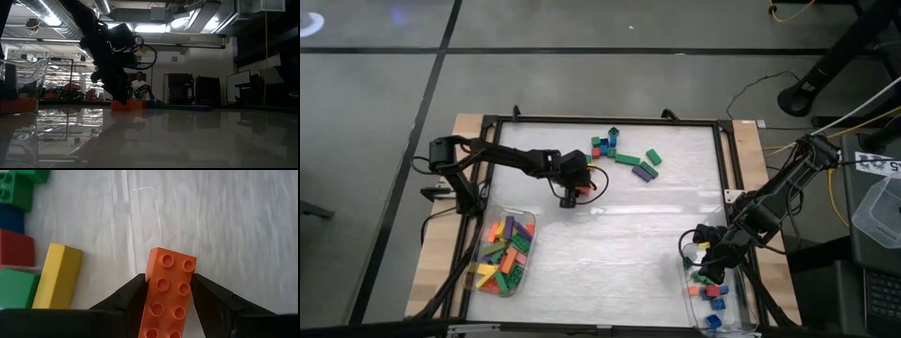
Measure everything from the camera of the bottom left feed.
To bring the tool in line with the yellow brick at (57,277), nudge it left.
In the end effector's own frame, reaching the long orange brick at (170,292) takes a move of 0 cm right, 0 cm down and 1 cm back.
The yellow brick at (57,277) has a depth from the camera of 11 cm.
